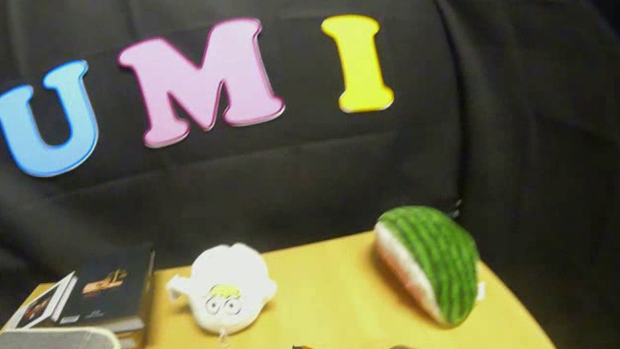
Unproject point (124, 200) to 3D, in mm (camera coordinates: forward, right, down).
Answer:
(748, -486, 68)

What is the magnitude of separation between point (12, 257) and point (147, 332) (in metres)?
0.646

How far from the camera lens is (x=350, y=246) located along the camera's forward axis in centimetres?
74.5

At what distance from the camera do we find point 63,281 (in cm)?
48.4

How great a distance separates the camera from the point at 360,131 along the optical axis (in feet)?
2.983

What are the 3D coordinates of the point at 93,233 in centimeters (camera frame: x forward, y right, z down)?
(73.6, -59.6, 17.7)

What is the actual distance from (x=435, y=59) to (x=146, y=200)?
100.6 cm

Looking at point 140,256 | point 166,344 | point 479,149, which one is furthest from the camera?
point 479,149

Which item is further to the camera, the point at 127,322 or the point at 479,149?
the point at 479,149

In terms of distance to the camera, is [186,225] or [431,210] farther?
[186,225]

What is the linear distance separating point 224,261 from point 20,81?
0.767 m

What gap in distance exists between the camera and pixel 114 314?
377 millimetres

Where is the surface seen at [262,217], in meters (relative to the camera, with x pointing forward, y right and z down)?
(0.881, -0.130, 0.137)

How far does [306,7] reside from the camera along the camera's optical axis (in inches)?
30.34

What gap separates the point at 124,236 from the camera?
769 millimetres

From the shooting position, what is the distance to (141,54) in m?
0.672

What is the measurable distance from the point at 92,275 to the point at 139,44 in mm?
637

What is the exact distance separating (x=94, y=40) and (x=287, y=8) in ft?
1.644

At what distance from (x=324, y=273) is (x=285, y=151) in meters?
0.381

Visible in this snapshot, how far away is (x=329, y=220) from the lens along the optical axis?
3.107 feet

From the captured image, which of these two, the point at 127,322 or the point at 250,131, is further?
the point at 250,131

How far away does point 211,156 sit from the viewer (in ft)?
2.622

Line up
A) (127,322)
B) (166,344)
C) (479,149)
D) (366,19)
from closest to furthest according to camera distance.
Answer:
(127,322) < (166,344) < (366,19) < (479,149)
